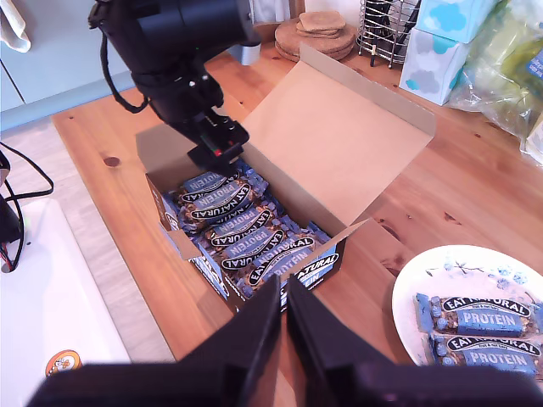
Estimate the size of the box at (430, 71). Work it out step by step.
Physical size ≈ 11.5 cm
Edges: (422, 96), (441, 37)
Apparent size = √((441 - 422)² + (96 - 37)²) = 62 px
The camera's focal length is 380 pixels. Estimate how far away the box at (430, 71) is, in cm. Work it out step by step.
Distance from the camera = focal length · physical size / apparent size = 380 · 11.5 / 62 = 70.5 cm
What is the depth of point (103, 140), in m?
0.69
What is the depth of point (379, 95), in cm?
45.9
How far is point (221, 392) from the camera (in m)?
0.05
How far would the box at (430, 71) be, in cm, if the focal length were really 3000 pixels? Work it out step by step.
Distance from the camera = focal length · physical size / apparent size = 3000 · 11.5 / 62 = 556.5 cm
